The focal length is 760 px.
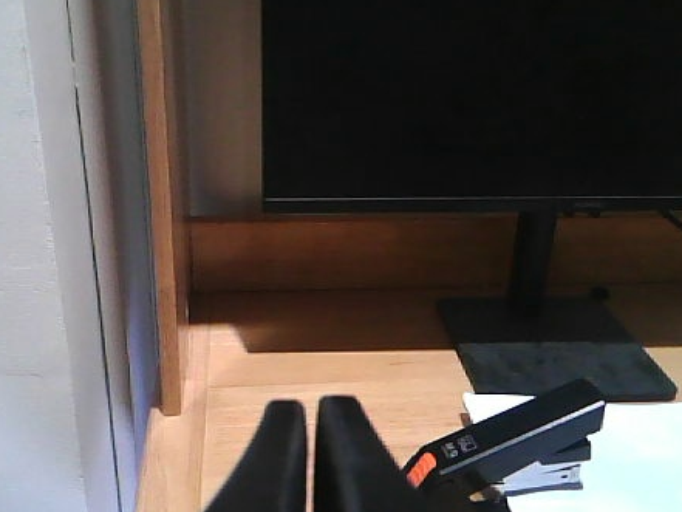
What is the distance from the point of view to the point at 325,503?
95 millimetres

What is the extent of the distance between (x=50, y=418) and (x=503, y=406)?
1.168ft

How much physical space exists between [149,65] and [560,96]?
0.311 meters

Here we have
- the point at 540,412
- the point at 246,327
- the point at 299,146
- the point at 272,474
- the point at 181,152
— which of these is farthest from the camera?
the point at 246,327

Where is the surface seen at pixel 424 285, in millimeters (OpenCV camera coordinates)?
(91, 32, 837)

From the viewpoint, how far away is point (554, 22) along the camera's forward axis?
577 mm

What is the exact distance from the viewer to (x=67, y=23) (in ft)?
1.825

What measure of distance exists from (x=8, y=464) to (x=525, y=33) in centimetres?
51.6

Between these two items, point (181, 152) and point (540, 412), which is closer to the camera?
point (540, 412)

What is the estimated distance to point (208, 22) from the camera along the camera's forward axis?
0.720 meters

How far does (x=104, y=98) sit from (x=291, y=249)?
25.5cm

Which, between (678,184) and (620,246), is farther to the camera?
(620,246)

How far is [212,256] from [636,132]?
1.377ft

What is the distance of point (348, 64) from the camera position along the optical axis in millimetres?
569

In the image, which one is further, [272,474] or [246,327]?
[246,327]

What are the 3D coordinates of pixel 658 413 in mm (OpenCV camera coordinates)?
(257, 128, 636)

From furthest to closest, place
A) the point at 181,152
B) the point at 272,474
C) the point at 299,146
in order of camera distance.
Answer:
1. the point at 181,152
2. the point at 299,146
3. the point at 272,474

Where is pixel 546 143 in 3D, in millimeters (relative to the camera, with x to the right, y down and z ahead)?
(161, -89, 609)

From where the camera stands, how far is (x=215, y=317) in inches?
29.82

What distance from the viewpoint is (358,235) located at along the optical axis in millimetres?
805

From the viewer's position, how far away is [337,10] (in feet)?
1.817

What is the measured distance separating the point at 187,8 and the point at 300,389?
0.365 metres

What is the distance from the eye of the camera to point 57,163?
53.5 centimetres
